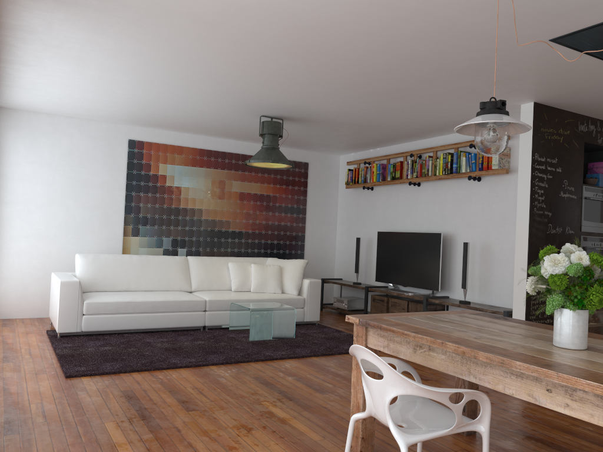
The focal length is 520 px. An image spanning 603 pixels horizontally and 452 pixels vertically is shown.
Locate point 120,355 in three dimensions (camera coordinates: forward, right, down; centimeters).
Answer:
(461, -160, 115)

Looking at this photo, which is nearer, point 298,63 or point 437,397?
point 437,397

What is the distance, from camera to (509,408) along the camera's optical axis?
3.71 meters

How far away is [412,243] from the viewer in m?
6.70

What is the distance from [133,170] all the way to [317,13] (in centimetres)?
445

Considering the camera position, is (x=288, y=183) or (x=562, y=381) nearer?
(x=562, y=381)

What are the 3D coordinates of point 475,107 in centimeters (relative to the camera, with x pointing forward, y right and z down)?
(518, 173, -117)

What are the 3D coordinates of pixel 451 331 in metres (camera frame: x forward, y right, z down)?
(2.48, 0.71, 0.50)

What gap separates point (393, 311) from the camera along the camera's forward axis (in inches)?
267

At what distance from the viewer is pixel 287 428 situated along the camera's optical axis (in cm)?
312

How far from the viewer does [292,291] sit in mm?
6604

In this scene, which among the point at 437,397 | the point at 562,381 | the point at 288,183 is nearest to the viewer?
the point at 562,381

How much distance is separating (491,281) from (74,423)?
14.7 ft

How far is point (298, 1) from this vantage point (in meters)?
3.01

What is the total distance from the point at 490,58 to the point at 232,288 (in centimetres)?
409

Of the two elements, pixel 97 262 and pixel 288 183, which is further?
pixel 288 183

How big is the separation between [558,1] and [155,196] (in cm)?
547

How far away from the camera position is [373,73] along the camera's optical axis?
14.0 ft

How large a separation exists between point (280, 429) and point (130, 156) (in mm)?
4858

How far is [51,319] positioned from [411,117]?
4516 mm

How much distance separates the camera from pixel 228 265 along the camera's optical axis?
6790 millimetres

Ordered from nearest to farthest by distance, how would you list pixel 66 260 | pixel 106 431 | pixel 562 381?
1. pixel 562 381
2. pixel 106 431
3. pixel 66 260

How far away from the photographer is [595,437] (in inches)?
127
